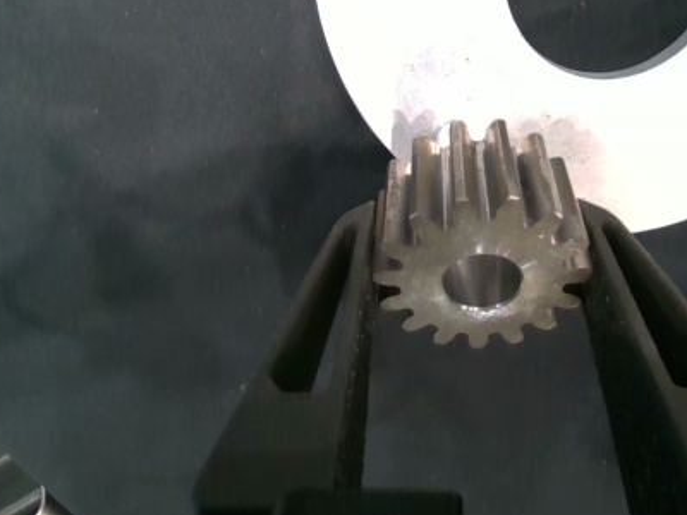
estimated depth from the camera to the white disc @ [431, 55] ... 5.2 in
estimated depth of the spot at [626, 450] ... 3.3 in
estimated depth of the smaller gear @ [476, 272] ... 4.2 in
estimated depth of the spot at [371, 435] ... 8.3 in
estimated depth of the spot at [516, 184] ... 3.8 in
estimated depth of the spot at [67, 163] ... 6.8 in
